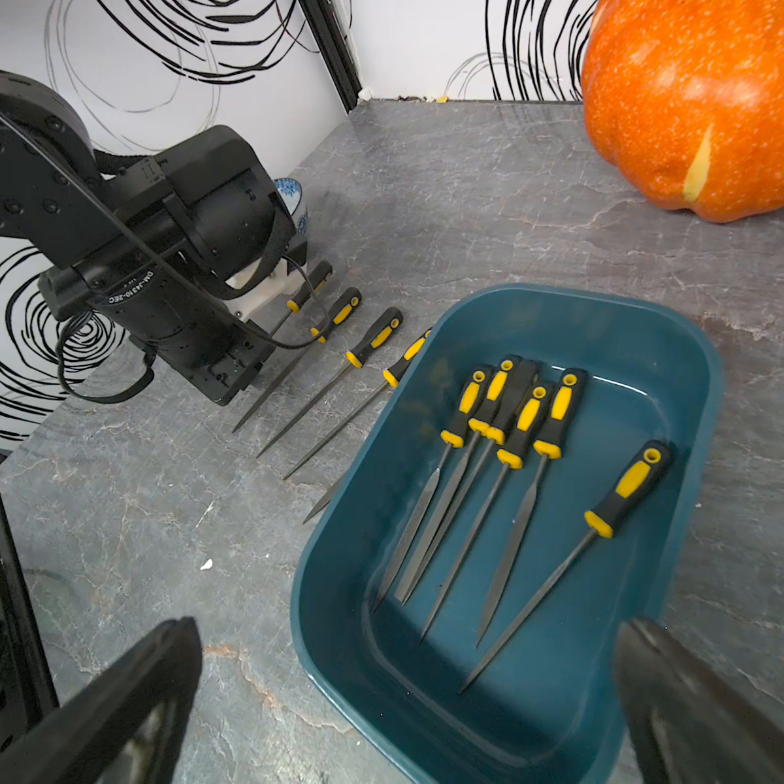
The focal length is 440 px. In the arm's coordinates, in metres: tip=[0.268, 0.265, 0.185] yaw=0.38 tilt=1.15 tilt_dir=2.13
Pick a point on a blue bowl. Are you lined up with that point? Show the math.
Blue bowl: at (534, 725)
Where the gripper would land if it went straight down: (534, 703)
Error right in the image ≈ -0.001 m
Error up in the image ≈ -0.008 m
Image right, in the arm's axes = (cos(yaw), sin(yaw)) = (cos(0.38), sin(0.38)) = (0.929, 0.371)
Image up, in the arm's axes = (-sin(yaw), cos(yaw)) = (-0.371, 0.929)
Move = error right × image right + error up × image up = -0.001 × (0.929, 0.371) + (-0.008) × (-0.371, 0.929) = (0.002, -0.008) m
Goal = tip + move = (0.268, 0.265) + (0.002, -0.008) = (0.270, 0.257) m
Distance to move = √(0.002² + (-0.008)²) = 0.008 m
Lined up (within 0.02 m)? 0.008 < 0.02, so yes
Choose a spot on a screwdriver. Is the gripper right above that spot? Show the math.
Screwdriver: at (639, 477)
Where the gripper would land if it went straight down: (534, 703)
Error right in the image ≈ 0.076 m
Error up in the image ≈ 0.097 m
Image right, in the arm's axes = (cos(yaw), sin(yaw)) = (cos(0.38), sin(0.38)) = (0.929, 0.371)
Image up, in the arm's axes = (-sin(yaw), cos(yaw)) = (-0.371, 0.929)
Move = error right × image right + error up × image up = 0.076 × (0.929, 0.371) + 0.097 × (-0.371, 0.929) = (0.035, 0.118) m
Goal = tip + move = (0.268, 0.265) + (0.035, 0.118) = (0.303, 0.383) m
Distance to move = √(0.035² + 0.118²) = 0.123 m
Lined up (within 0.02 m)? 0.123 ≥ 0.02, so no
